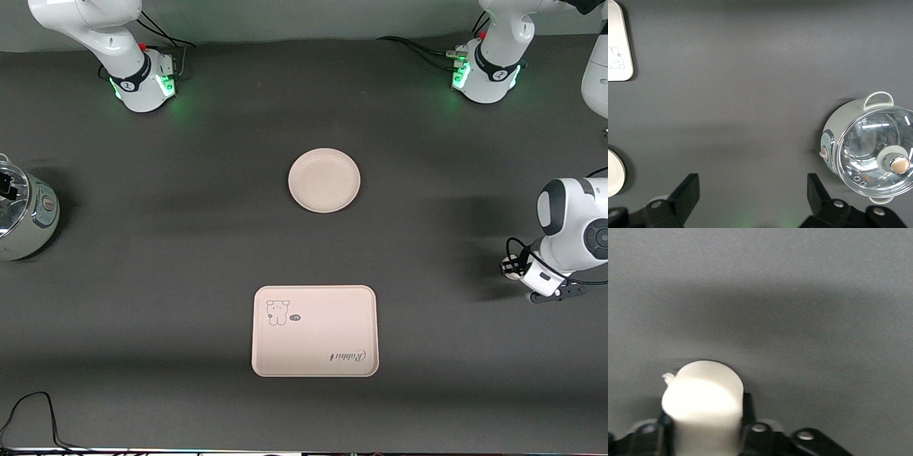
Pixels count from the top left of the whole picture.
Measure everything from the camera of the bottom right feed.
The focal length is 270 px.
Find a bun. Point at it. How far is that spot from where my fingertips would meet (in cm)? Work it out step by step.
Where the fingertips would meet: pixel (711, 420), depth ≈ 16.4 cm
Bun: pixel (703, 406), depth ≈ 12.5 cm
Ahead = object depth - fingertip depth = 12.5 - 16.4 = -3.9 cm
Right of the fingertips ≈ -0.1 cm
Down from the fingertips ≈ -2.1 cm
Total distance = sqrt(ahead^2 + right^2 + down^2) = sqrt((-3.9)^2 + (-0.1)^2 + (-2.1)^2) = 4.4 cm
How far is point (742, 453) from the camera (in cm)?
9.4
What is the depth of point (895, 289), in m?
0.14
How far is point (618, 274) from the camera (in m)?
0.14
